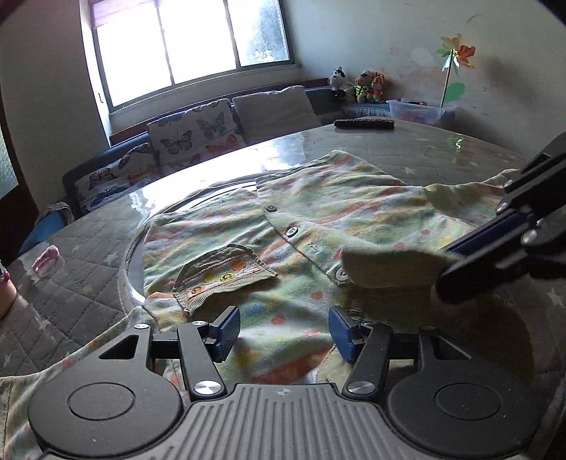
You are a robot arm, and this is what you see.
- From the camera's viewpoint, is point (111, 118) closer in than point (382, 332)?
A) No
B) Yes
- A) No
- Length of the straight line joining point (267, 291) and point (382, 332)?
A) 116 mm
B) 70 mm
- A) 116 mm
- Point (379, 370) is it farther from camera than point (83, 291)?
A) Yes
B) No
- B) No
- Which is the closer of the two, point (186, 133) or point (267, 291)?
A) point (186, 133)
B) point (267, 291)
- B) point (267, 291)
